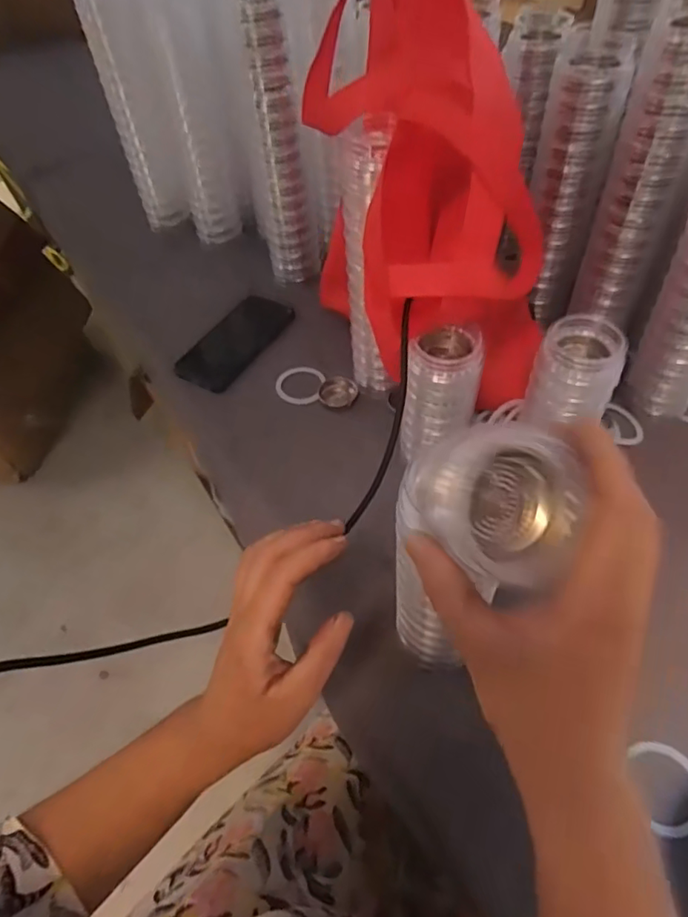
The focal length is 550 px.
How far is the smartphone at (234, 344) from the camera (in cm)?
70.5
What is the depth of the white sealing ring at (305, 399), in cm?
66.2
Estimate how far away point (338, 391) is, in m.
0.64
